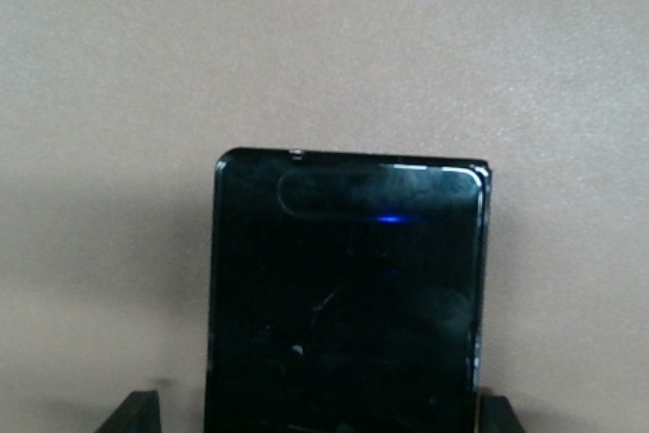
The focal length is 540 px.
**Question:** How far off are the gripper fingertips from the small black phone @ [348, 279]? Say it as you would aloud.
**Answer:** Two inches

